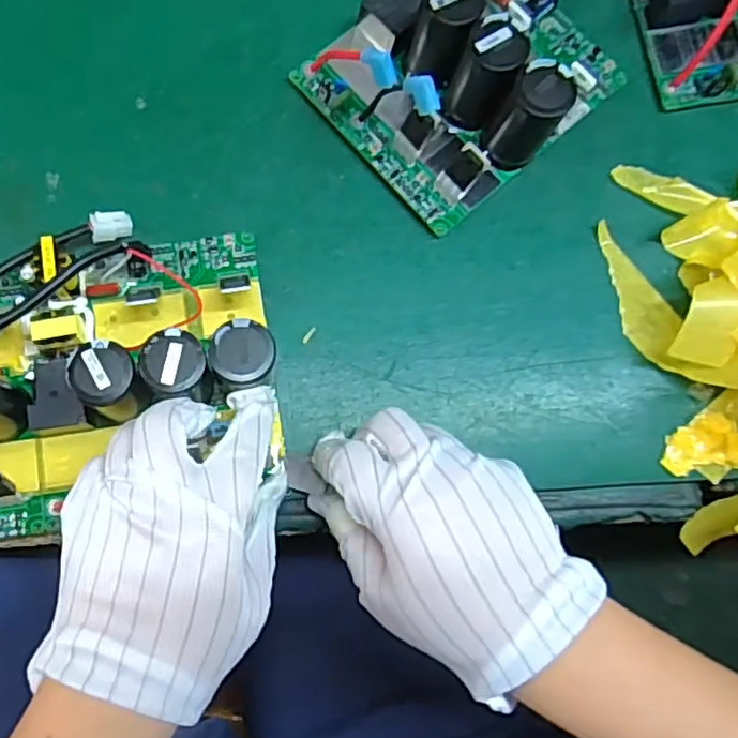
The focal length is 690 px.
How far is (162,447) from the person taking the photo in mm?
271

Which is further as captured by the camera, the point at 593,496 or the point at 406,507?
the point at 593,496

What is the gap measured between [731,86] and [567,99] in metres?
0.118

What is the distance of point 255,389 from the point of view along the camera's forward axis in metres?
0.304

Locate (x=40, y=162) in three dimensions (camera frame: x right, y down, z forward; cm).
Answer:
(-18.1, -11.2, 35.8)

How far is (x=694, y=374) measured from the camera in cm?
37.7

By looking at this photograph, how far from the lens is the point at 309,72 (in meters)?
0.382

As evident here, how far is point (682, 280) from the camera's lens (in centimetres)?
39.5

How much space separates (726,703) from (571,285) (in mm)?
202

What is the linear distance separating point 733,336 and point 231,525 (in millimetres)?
256

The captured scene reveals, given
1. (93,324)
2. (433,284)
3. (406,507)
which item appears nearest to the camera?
(406,507)

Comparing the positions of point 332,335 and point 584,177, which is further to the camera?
point 584,177

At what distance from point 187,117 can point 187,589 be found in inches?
10.11

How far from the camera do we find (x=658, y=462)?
37.1 cm

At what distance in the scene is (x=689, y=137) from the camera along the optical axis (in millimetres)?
416

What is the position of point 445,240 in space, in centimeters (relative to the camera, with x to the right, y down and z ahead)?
(3.5, -6.6, 38.2)

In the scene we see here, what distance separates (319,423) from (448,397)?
6.7 cm

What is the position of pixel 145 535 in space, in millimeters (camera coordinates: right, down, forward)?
(-88, 65, 256)

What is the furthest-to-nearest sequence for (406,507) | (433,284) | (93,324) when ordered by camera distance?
(433,284)
(93,324)
(406,507)

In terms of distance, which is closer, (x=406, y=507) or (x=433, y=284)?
(x=406, y=507)

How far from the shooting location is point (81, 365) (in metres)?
0.285

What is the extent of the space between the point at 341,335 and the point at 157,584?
0.530ft

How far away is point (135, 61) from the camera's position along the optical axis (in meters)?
0.379
